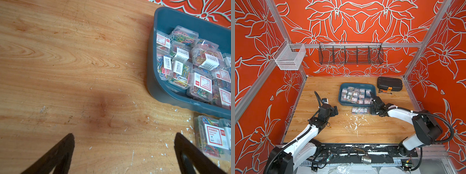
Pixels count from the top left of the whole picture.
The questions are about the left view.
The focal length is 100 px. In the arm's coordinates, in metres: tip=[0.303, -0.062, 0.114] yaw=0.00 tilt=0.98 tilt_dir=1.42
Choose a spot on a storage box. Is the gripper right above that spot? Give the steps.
Storage box: pixel (154, 75)
Where the gripper would land: (112, 138)
Gap right in the picture ≈ 0.059 m
Gap up in the picture ≈ 0.089 m
Picture right, in the arm's axes = (cos(yaw), sin(yaw)) = (cos(0.00), sin(0.00)) = (1.000, 0.000)
Picture up, in the arm's axes = (-sin(yaw), cos(yaw)) = (0.000, 1.000)
Move = gap right * picture right + gap up * picture up = 0.059 * (1.000, 0.000) + 0.089 * (0.000, 1.000) = (0.059, 0.089) m
New position = tip + move = (0.303, -0.062) + (0.059, 0.089) = (0.362, 0.027) m
Distance to move = sqrt(0.059^2 + 0.089^2) = 0.107 m
Lined up (within 0.02 m)? 0.107 >= 0.02, so no
